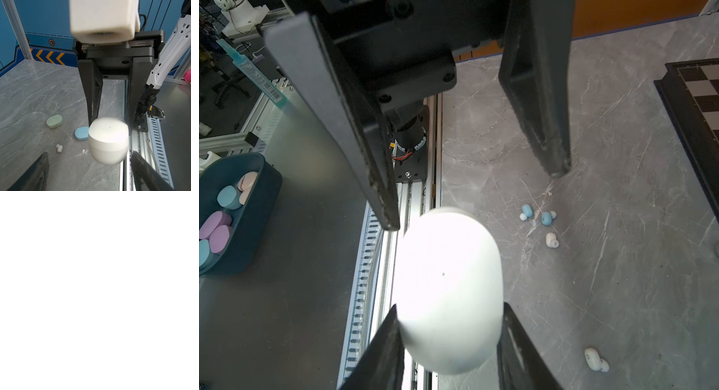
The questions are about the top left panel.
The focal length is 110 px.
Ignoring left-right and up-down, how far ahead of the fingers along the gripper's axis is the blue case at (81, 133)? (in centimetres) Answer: 22.9 cm
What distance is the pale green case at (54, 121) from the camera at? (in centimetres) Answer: 41.6 cm
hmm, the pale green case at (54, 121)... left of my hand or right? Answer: left
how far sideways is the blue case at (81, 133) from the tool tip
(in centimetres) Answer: 2.7 cm to the left
